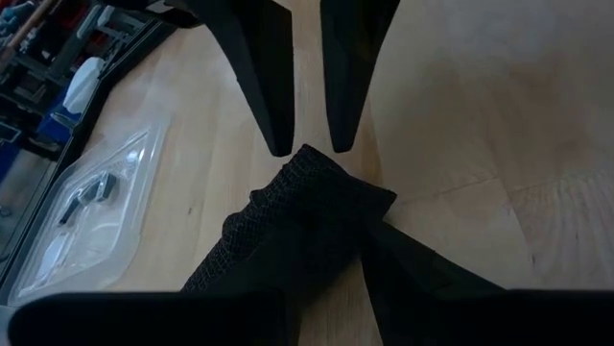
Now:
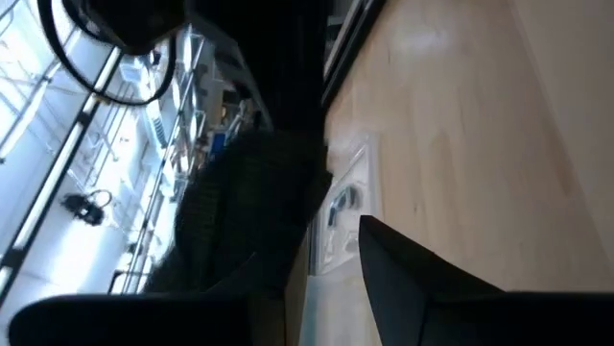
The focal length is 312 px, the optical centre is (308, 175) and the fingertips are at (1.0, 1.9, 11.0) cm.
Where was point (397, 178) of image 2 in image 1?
[177, 169]
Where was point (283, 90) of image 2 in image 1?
out of view
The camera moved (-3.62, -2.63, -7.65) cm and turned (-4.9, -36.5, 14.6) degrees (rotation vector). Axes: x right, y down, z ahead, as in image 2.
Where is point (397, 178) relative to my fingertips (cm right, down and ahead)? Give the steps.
Match in image 1: (177, 169)
Lens distortion: small
Corrected for the turn = (177, 169) rotated by (4.9, 36.5, -14.6) degrees = (381, 149)
Disparity in y = 149 - 178 = -29 px
Pixels from centre = 149 - 175 = -26 px
Depth = (focal length * move down - pixels from centre * move ahead) / disparity = (312 * (-2.63) - (-26) * (-7.65)) / (-29) = (-820.56 - 198.9) / (-29) = -1019.46 / (-29) = 35.2 cm
Right of the camera = (x - centre x) * depth / focal length = (397 - 308) * 35.2 / 312 = 10.0 cm
Down from the camera = (y - centre y) * depth / focal length = (178 - 175) * 35.2 / 312 = 0.3 cm
Offset = (right, down, depth) - fingertips = (10.0, 0.3, 35.2) - (1.0, 1.9, 11.0) = (9.0, -1.6, 24.2) cm
Between the fingers? no
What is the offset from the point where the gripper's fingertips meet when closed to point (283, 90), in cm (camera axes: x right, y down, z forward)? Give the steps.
Match in image 1: out of view, so can't triangulate
Depth ~ 12.9 cm
Right of the camera = (x - centre x) * depth / focal length = (283 - 308) * 12.9 / 312 = -1.0 cm
Down from the camera = (y - centre y) * depth / focal length = (90 - 175) * 12.9 / 312 = -3.5 cm
Offset = (right, down, depth) - fingertips = (-1.0, -3.5, 12.9) - (1.0, 1.9, 11.0) = (-2.0, -5.4, 1.9) cm
Between the fingers? no
